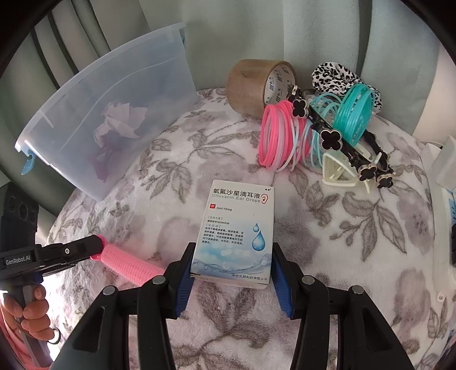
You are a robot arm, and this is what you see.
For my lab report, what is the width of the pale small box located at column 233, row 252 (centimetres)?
Around 4.7 cm, I'd say.
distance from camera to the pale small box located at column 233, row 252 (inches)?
Maybe 4.1 in.
